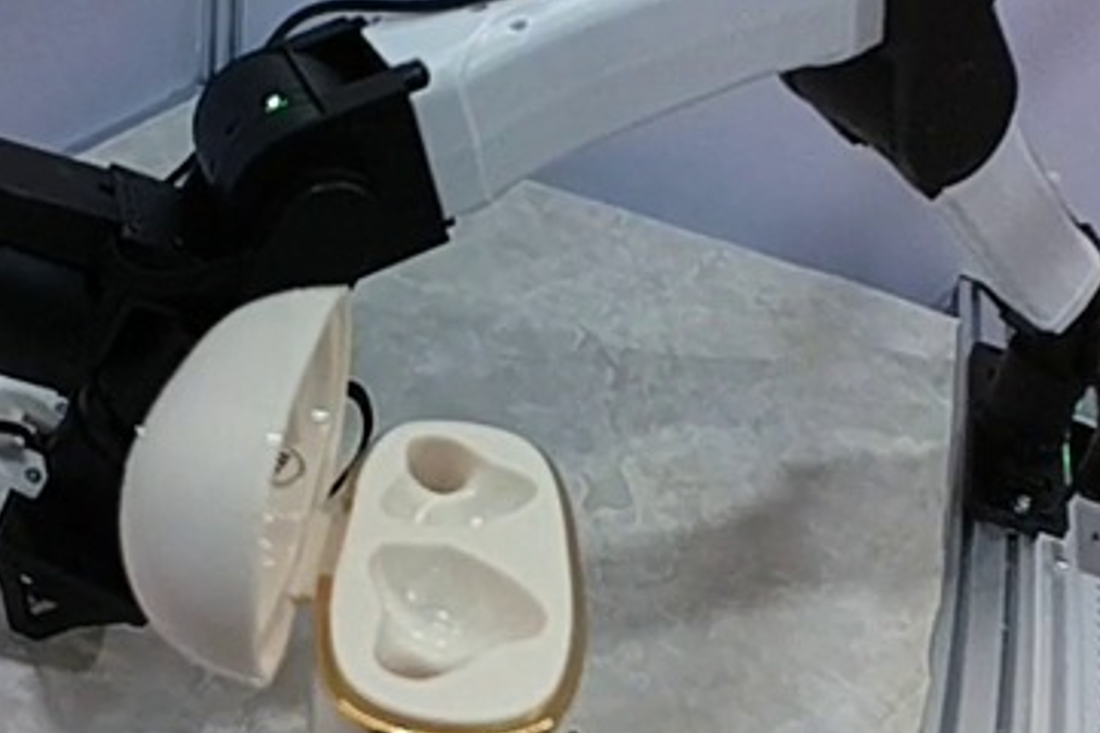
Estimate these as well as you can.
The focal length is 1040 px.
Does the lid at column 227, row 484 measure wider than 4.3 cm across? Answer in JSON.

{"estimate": false}

